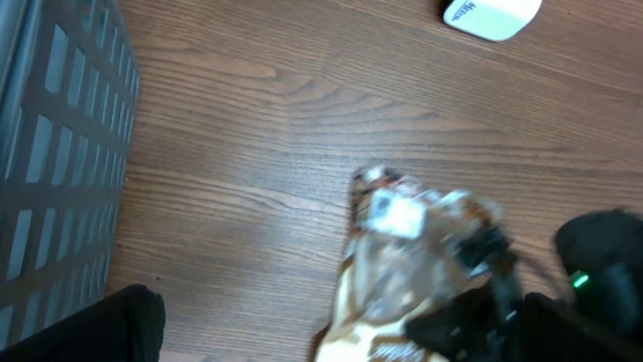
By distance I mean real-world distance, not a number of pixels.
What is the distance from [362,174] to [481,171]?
0.477ft

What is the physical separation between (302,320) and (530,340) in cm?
31.0

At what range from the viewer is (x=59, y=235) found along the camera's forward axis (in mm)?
185

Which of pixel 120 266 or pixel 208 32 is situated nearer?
pixel 120 266

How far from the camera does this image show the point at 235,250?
0.36 metres

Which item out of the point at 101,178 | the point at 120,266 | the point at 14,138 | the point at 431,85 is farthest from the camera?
the point at 431,85

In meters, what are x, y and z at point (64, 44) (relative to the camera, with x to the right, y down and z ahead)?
(-0.104, -0.055, 0.154)

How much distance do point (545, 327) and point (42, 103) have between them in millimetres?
176

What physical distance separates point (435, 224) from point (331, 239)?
0.12m

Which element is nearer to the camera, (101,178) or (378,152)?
(101,178)

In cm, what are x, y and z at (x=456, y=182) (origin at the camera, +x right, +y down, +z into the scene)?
(15.3, 0.1, 41.9)

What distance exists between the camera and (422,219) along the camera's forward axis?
404 millimetres

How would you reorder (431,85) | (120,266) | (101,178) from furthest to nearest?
(431,85) → (120,266) → (101,178)

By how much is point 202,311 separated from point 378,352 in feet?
0.59

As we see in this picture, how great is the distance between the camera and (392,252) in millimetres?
396

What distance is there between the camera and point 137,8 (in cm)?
35.9

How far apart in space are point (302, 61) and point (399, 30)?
11.9cm

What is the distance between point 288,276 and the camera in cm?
37.4

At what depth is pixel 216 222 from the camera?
363 mm

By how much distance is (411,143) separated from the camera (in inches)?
16.13

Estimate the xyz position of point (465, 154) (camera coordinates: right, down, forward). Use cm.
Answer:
(16.6, -3.1, 42.4)

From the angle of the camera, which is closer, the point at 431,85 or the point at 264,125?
the point at 264,125

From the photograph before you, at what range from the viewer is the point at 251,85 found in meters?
0.38
